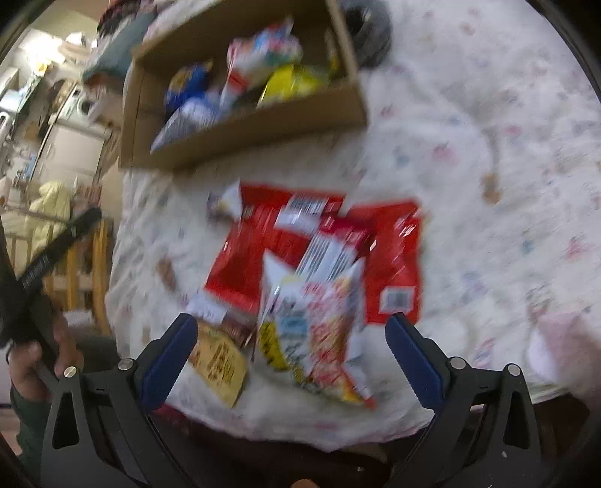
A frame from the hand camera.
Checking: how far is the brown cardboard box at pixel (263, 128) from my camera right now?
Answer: 18.1 centimeters
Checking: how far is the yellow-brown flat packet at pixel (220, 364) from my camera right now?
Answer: 18.9 centimeters
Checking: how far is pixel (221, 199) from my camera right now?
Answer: 19.2 centimeters
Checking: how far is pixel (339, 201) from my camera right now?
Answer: 19.0 centimeters
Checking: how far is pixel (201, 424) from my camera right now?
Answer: 20.7 centimeters
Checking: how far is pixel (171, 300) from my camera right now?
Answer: 25.7 centimeters
